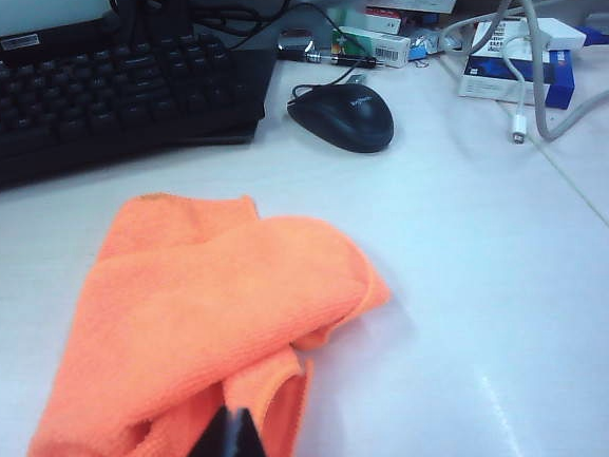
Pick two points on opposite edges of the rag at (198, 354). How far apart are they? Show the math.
Real size ~ 12.1 cm
Edge pixels: (75, 313), (308, 391)
Apparent size = sqrt((308 - 75)**2 + (391 - 313)**2) = 246 px
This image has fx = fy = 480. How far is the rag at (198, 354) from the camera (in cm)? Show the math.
Depth = focal length * real size / apparent size = 480 * 12.1 / 246 = 23.6 cm
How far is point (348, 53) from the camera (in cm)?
56.1
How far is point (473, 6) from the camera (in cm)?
61.7
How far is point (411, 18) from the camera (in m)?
0.61
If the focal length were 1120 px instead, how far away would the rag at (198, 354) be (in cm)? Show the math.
Depth = focal length * real size / apparent size = 1120 * 12.1 / 246 = 55.1 cm
